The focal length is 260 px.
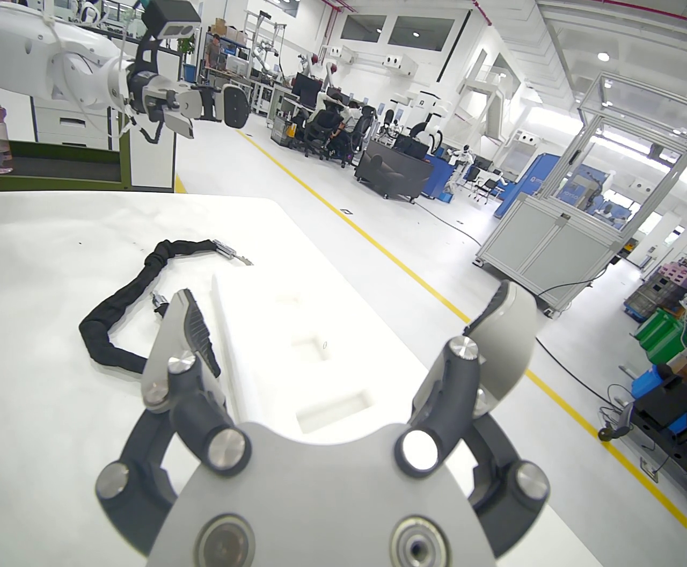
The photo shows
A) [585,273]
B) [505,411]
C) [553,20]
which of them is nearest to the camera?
[505,411]

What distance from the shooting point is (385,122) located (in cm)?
378.6

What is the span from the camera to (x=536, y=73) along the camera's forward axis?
531.5 cm

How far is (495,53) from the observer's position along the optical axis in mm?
5382

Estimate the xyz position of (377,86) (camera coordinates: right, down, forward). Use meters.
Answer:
(1.082, -4.908, 6.469)

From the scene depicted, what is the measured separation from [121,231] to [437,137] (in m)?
4.059

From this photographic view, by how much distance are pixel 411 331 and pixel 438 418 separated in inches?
61.57

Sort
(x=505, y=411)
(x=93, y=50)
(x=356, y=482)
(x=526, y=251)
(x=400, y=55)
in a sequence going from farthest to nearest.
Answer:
(x=400, y=55)
(x=526, y=251)
(x=505, y=411)
(x=93, y=50)
(x=356, y=482)

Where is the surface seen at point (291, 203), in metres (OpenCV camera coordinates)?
(-0.404, -0.660, 2.362)

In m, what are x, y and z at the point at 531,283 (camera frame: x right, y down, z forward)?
(2.066, 0.075, 2.621)

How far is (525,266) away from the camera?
8.653 ft

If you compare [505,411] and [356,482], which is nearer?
[356,482]

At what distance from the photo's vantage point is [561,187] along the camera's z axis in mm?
2482

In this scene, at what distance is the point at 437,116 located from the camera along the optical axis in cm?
337.8

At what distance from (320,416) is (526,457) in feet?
4.480

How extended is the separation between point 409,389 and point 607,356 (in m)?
3.276

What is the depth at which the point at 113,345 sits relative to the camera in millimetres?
280

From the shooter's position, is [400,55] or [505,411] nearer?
[505,411]

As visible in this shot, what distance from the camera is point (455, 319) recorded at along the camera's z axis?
72.14 inches

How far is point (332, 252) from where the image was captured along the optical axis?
1.939 metres

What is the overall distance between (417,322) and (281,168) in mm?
2482

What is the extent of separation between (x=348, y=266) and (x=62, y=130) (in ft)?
5.209

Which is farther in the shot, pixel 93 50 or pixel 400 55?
pixel 400 55
